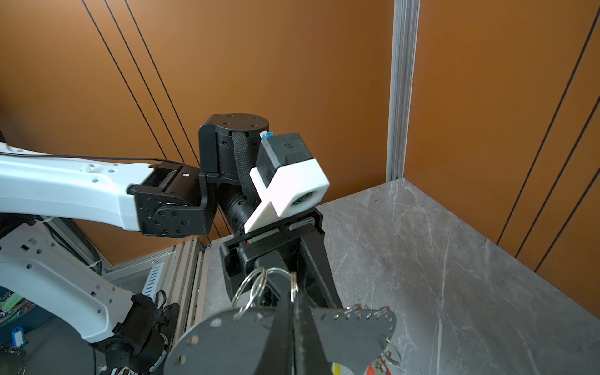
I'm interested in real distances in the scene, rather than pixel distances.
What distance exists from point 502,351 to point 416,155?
470 mm

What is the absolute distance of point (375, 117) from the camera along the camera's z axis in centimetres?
66.7

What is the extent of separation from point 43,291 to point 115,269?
0.454 meters

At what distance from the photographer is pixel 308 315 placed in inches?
3.01

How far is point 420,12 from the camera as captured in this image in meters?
0.523

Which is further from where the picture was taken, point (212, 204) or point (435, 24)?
point (435, 24)

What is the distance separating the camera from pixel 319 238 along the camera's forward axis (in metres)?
0.188

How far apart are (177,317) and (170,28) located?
0.612 m

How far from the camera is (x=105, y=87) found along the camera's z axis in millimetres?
474

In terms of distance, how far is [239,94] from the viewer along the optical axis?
0.546 metres

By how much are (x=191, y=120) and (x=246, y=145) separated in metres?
0.420

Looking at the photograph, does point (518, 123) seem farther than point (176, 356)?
Yes

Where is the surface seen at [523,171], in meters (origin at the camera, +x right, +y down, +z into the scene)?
(0.444, -0.018, 0.403)

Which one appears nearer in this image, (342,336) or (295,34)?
(342,336)

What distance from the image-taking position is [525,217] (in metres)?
0.421

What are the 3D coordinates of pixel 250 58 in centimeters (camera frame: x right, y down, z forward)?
(-10.4, -28.1, 51.5)

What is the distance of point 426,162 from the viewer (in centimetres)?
63.6

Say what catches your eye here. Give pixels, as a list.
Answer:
- red tag [373, 369]
